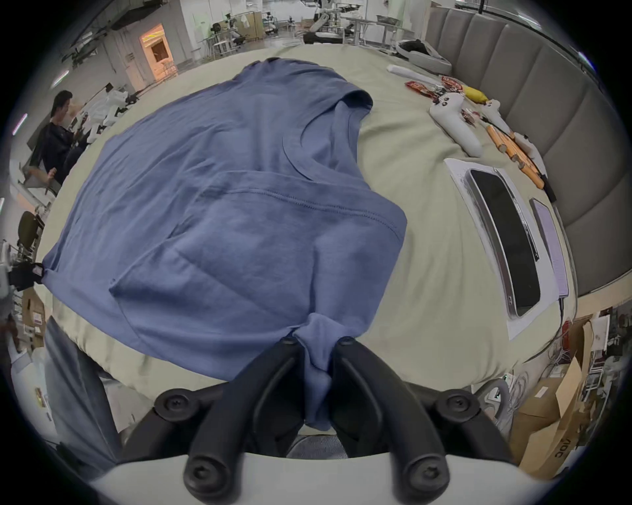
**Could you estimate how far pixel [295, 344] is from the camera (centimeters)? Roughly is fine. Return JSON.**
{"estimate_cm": 8}

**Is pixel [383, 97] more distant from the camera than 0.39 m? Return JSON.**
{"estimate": false}

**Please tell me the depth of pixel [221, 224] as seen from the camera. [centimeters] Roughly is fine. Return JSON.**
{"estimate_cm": 13}

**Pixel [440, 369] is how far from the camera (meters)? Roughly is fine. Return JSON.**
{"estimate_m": 0.10}

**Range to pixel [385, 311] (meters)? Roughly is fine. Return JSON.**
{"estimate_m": 0.12}

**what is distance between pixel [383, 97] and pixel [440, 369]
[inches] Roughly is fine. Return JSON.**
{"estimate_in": 14}

